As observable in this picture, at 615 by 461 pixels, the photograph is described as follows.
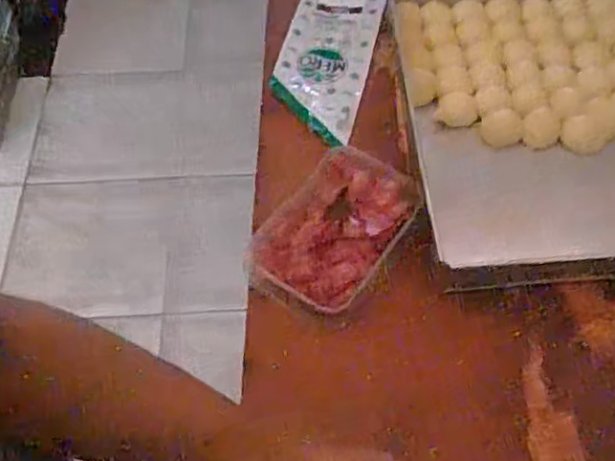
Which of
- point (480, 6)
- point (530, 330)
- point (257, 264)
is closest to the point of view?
point (530, 330)

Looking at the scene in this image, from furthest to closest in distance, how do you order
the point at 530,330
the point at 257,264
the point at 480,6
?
the point at 480,6 > the point at 257,264 > the point at 530,330

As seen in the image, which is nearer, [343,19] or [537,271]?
[537,271]

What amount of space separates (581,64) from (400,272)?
355 millimetres

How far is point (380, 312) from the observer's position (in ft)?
1.905

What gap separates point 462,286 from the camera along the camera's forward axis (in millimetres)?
573

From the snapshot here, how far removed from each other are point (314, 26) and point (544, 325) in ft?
1.562

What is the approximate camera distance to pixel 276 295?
1.960ft

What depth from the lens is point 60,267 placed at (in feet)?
1.975

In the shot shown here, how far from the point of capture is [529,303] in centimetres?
56.1

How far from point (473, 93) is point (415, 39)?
0.108 metres

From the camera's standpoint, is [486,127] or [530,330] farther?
[486,127]

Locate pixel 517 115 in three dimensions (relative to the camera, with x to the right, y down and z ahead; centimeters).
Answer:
(23.6, -12.9, 69.6)

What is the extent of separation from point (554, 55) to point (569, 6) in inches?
3.24

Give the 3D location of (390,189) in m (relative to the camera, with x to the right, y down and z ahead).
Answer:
(0.084, -0.041, 0.636)

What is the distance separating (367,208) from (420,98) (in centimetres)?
17.0

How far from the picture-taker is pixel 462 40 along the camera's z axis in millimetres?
750

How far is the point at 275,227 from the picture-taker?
24.81 inches

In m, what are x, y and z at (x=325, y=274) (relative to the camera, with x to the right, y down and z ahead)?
(0.018, 0.043, 0.605)

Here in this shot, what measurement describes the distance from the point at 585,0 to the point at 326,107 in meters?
0.352

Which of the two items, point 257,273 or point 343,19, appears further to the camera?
point 343,19

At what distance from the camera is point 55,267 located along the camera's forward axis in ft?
1.984

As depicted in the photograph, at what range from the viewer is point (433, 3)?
78.1cm
